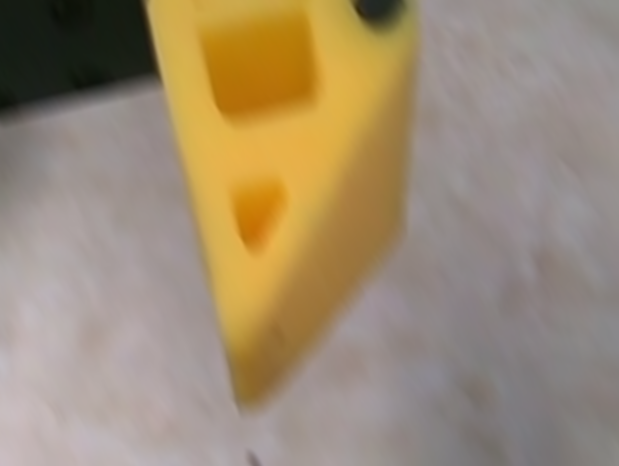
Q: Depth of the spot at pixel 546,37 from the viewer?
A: 0.615 meters
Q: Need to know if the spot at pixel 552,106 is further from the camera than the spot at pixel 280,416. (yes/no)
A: Yes
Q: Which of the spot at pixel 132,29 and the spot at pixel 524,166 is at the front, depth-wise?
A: The spot at pixel 132,29
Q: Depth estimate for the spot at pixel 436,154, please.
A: 0.518 meters
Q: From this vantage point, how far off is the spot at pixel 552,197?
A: 0.490 meters
